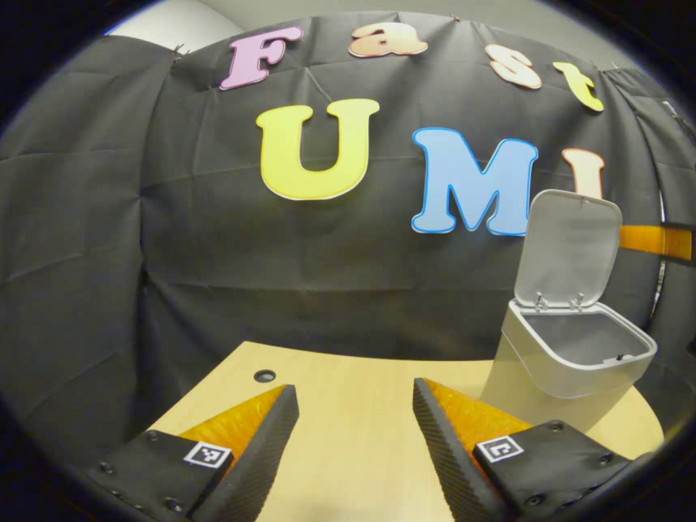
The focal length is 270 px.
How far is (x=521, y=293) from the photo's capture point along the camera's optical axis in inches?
14.11

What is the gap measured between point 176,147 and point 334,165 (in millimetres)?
605

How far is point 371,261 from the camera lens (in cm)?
71.2

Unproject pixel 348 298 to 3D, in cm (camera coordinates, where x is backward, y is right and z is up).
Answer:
(-74.2, 0.1, -12.4)

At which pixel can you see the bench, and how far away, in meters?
[344, 461], 0.316 meters

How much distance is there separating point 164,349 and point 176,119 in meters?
1.061

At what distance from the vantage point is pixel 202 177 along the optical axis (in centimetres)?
71.6

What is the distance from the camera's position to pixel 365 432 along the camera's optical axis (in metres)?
0.390

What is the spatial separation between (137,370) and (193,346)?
28.5 cm

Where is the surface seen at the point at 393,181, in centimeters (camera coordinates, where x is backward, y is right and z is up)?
(-66.1, 12.3, 24.2)

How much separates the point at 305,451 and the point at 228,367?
0.356 metres

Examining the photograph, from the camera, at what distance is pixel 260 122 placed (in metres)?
0.660

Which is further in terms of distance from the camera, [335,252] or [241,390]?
[335,252]

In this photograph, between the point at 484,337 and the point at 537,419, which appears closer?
the point at 537,419

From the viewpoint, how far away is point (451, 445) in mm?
65

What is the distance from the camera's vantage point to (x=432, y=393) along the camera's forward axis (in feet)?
0.370

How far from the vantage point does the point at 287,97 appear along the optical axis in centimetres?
63.8

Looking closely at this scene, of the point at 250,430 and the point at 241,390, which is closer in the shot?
the point at 250,430
